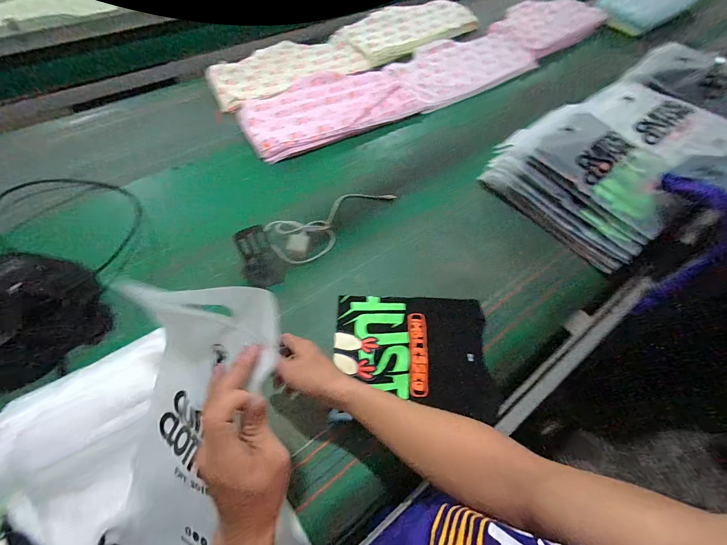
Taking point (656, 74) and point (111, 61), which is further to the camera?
point (111, 61)

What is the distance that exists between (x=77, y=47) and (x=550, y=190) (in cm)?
176.3

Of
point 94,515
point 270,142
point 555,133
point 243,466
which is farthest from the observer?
point 270,142

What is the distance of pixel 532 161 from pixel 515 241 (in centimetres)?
18.0

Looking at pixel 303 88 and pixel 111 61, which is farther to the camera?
pixel 111 61

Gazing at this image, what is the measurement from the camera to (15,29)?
113.9 cm

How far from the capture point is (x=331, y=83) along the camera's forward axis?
0.97 metres

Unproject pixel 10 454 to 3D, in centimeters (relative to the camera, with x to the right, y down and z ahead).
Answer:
(-44.9, 23.2, 40.4)

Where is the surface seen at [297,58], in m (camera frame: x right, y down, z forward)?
(-0.223, -0.725, 1.074)

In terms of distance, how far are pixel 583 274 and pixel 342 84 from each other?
832 millimetres

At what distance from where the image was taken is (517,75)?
3.298ft

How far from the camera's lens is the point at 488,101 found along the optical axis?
3.009ft

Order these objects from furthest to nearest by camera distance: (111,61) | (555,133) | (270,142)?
1. (111,61)
2. (270,142)
3. (555,133)

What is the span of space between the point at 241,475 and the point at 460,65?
1244 mm

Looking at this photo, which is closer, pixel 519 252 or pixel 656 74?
pixel 519 252

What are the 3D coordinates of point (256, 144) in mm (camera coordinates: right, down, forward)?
(-273, -329, 814)

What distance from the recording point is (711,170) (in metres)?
0.50

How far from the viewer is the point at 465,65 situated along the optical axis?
106.1 cm

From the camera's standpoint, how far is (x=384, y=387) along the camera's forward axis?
1.760 ft

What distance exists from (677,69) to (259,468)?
125.4 cm

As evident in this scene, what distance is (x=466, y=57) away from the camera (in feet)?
3.57

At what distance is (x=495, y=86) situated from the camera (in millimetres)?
985

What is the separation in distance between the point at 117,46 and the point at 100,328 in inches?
52.88
